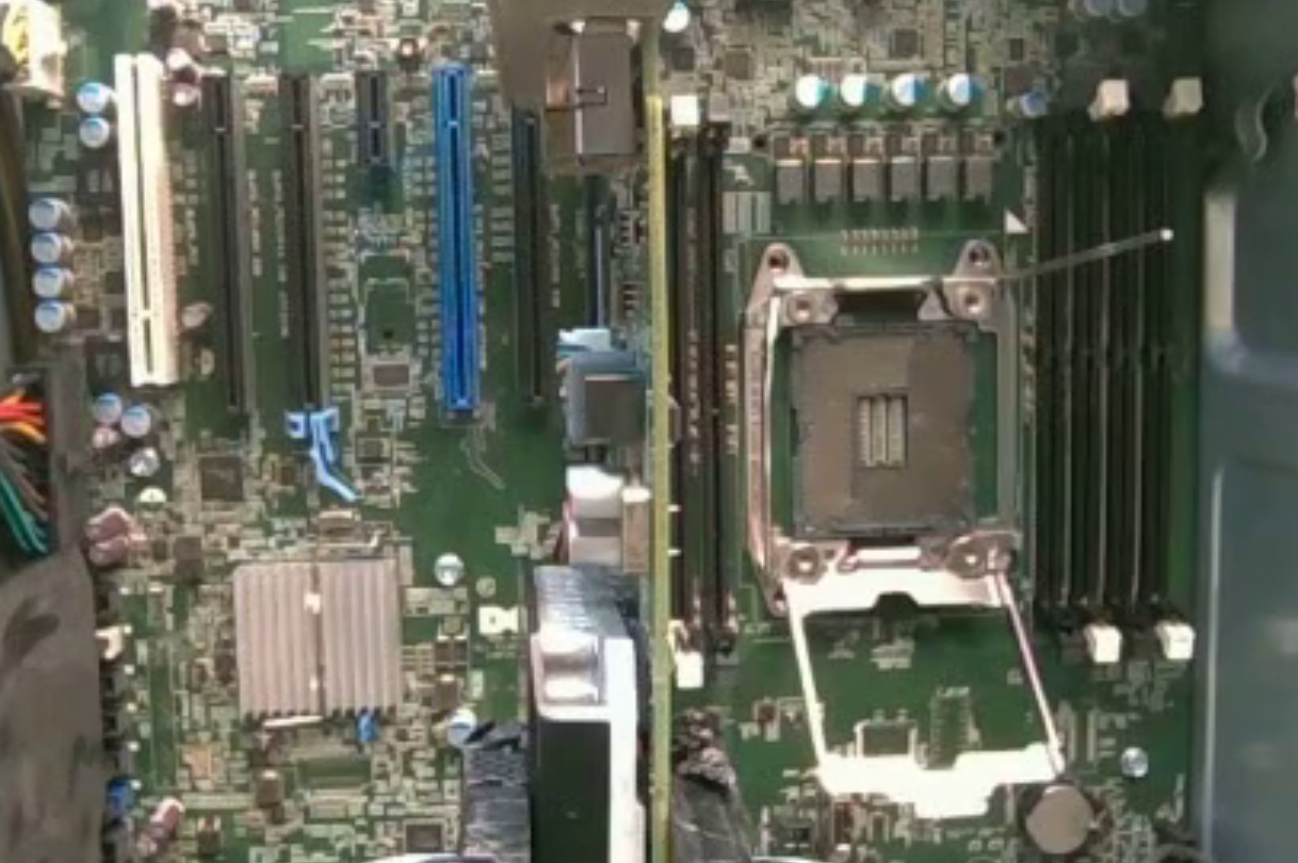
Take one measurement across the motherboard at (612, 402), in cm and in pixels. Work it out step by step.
Real size ≈ 30.6 cm
Edge pixels: (93, 452), (1194, 347)
Size in pixels = √((1194 − 93)² + (452 − 347)²) = 1106 px
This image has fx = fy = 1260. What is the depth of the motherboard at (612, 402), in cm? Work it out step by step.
Depth = focal length × real size ÷ size in pixels = 1260 × 30.6 ÷ 1106 = 34.9 cm
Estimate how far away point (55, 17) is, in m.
0.34
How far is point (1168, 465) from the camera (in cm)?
35.1
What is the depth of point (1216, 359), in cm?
34.6
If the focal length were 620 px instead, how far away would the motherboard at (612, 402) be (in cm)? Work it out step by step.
Depth = focal length × real size ÷ size in pixels = 620 × 30.6 ÷ 1106 = 17.2 cm
